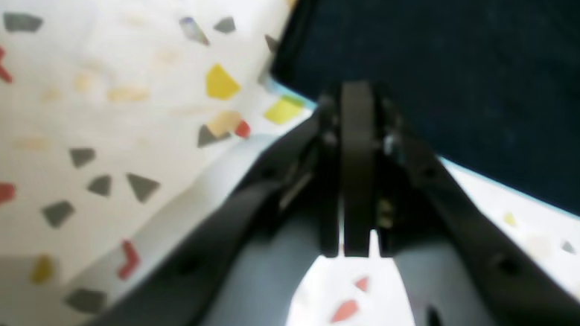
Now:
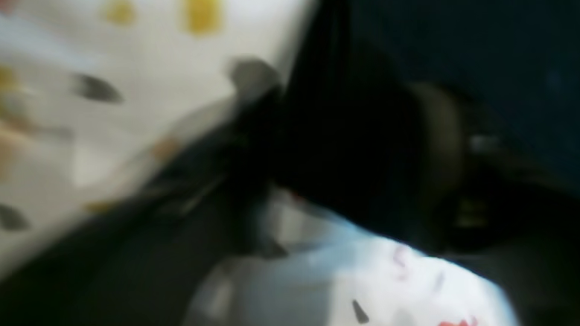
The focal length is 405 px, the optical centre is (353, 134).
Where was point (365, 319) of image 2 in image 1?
out of view
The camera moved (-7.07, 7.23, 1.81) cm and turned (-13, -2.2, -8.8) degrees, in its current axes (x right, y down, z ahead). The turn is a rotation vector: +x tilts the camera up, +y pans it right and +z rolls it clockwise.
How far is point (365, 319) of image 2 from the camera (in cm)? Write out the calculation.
Same point in image 1: out of view, so can't triangulate
Depth ≈ 12.0 cm
